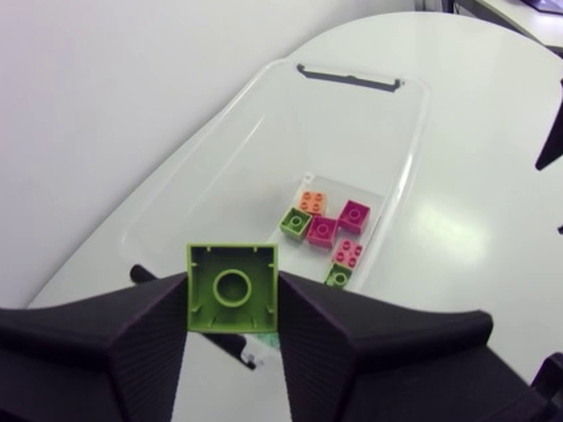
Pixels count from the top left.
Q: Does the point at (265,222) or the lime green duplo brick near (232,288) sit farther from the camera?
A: The point at (265,222).
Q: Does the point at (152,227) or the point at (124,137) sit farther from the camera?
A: The point at (124,137).
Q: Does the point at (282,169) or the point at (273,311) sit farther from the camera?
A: The point at (282,169).
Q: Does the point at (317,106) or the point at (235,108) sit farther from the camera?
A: The point at (317,106).
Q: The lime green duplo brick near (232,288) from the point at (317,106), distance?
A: 11.8 inches.
